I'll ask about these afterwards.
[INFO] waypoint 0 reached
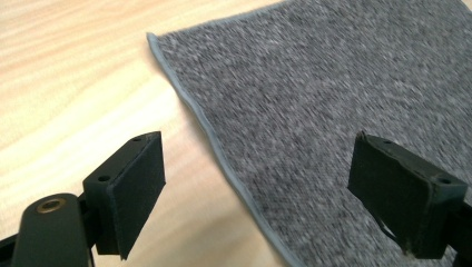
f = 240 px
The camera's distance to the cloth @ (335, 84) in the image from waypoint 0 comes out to 18 cm.
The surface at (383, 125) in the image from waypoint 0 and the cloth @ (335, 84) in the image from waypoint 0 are 4 cm apart.
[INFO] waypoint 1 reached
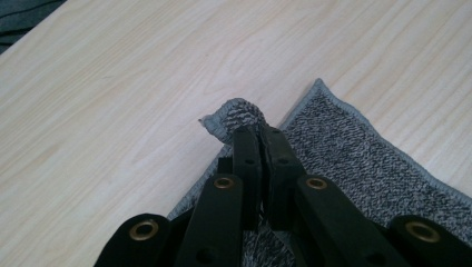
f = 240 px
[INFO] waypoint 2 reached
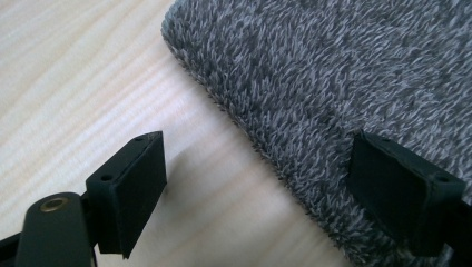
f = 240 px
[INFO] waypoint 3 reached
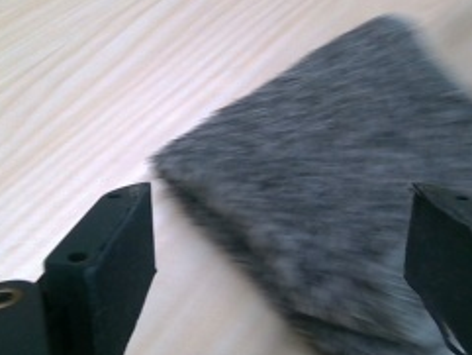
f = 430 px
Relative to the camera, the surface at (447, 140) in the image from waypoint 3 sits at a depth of 20 cm.
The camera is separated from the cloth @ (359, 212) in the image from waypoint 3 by 17 cm.
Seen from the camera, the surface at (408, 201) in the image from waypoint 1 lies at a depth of 14 cm.
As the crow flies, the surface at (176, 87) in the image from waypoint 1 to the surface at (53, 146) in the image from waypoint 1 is 11 cm.
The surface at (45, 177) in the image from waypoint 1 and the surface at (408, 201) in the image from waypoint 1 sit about 25 cm from each other.
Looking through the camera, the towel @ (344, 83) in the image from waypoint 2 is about 10 cm away.
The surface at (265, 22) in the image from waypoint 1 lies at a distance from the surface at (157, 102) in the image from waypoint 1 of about 11 cm.
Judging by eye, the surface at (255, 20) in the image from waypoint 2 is 10 cm from the camera.
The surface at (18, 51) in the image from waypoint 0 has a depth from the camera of 15 cm.
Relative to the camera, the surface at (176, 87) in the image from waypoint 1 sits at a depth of 19 cm.
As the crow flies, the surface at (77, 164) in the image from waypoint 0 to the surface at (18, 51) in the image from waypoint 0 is 9 cm.
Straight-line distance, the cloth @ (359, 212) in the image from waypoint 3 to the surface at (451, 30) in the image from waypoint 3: 15 cm.
